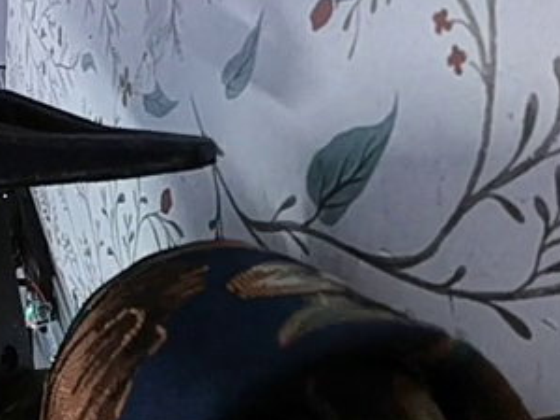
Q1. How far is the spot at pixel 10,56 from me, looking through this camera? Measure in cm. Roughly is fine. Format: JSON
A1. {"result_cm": 53}

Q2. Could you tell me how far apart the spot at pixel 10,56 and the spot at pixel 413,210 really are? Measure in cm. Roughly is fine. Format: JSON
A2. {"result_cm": 52}

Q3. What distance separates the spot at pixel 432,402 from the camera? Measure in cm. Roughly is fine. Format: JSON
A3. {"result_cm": 9}

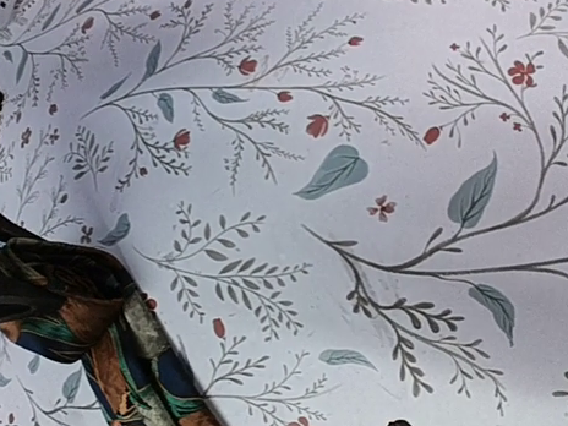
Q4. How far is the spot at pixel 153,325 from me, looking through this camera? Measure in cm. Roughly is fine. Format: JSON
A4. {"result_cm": 20}

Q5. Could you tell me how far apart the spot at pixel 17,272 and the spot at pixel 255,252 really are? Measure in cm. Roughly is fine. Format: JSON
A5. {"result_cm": 11}

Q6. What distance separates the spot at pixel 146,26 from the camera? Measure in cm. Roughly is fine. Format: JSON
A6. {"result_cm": 25}

